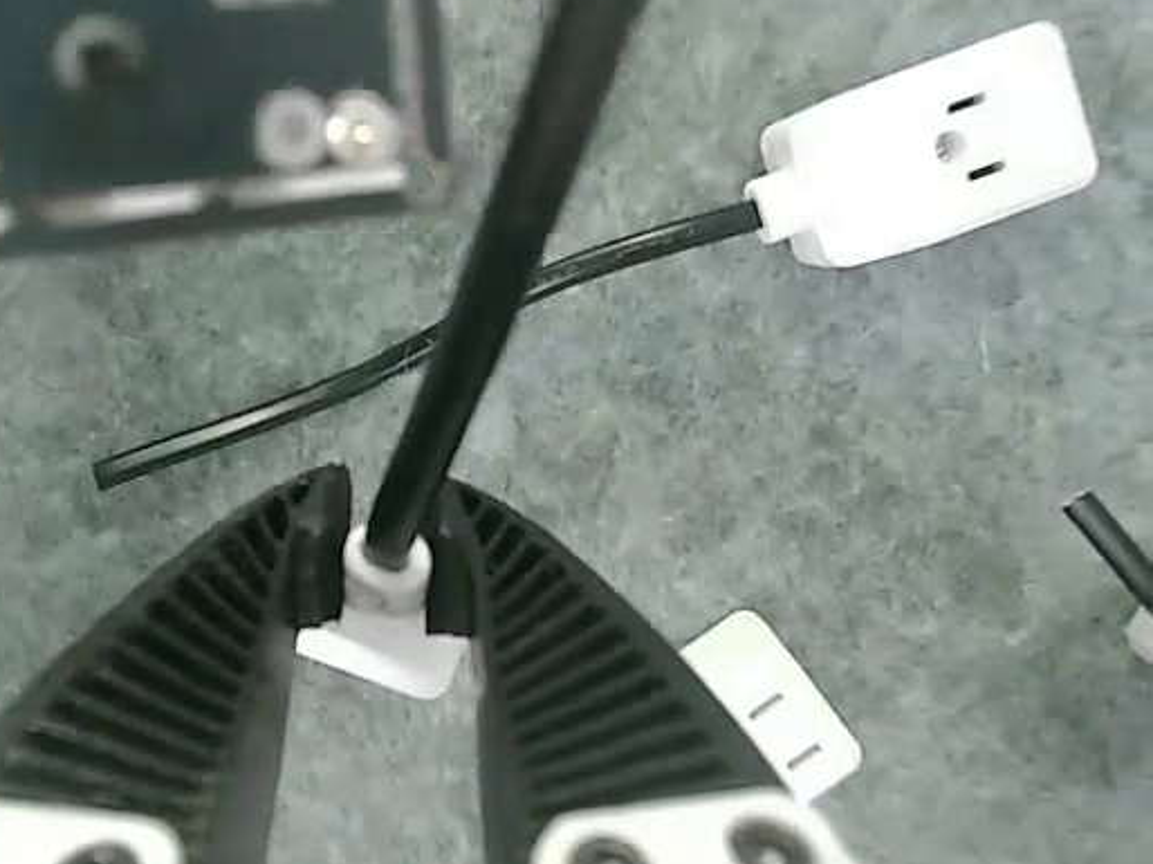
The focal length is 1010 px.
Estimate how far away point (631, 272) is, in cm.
19.3
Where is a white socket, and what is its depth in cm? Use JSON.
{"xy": [929, 146], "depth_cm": 17.3}
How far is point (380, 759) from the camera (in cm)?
20.2
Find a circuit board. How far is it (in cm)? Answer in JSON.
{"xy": [99, 5], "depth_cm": 5.4}
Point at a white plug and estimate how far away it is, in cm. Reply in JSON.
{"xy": [386, 651], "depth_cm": 12.5}
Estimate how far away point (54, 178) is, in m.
0.06
